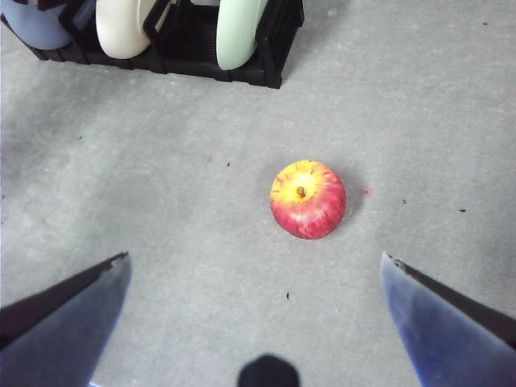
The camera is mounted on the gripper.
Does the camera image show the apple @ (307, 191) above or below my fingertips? above
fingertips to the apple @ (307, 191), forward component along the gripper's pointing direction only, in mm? 191 millimeters
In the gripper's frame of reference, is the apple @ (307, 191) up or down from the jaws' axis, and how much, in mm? 46 millimeters down
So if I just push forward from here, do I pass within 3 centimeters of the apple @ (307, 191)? no
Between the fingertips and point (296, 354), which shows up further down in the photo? point (296, 354)
